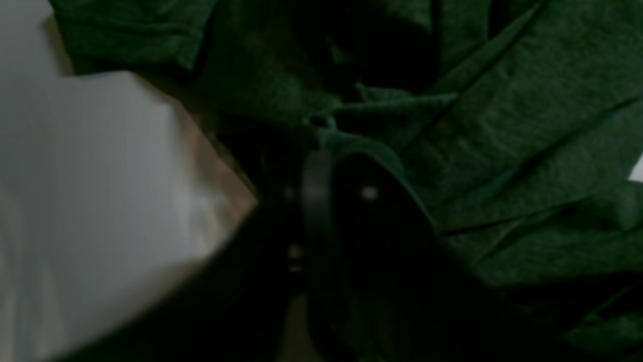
Estimate the camera's range to point (459, 116). Write numbers in words.
twelve centimetres

Is point (619, 96) less than 20 centimetres from the camera? True or false?
true

How far does the camera sit from point (207, 117)? Write numbers in words.
twenty centimetres

For my depth test, please say which of point (169, 172) and point (277, 90) is the farther object.
point (169, 172)

Which is closer to where the photo was taken from, point (302, 59) or point (584, 259)?
point (584, 259)

From point (207, 117), how far is point (169, 172)? Write numbers in words.
four centimetres

